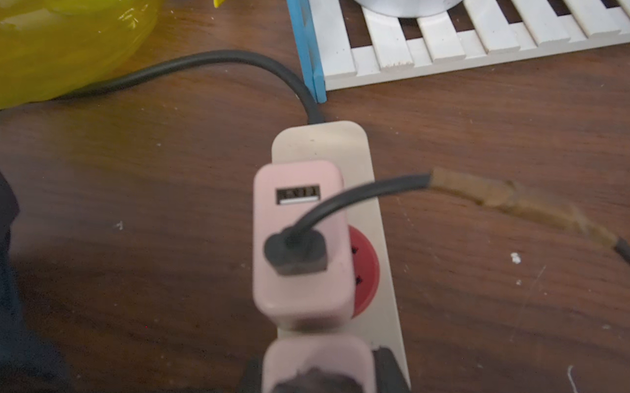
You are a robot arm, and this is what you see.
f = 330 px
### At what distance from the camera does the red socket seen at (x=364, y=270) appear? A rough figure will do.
It's roughly 0.13 m from the lens.

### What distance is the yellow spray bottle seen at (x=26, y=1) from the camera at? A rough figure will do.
The camera is 0.14 m from the yellow spray bottle seen at (x=26, y=1).

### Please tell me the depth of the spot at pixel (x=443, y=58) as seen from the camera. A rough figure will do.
I'd say 0.17 m.

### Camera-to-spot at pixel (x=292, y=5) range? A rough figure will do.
The camera is 0.14 m from the spot at pixel (x=292, y=5).

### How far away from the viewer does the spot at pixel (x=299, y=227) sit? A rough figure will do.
The depth is 0.08 m.

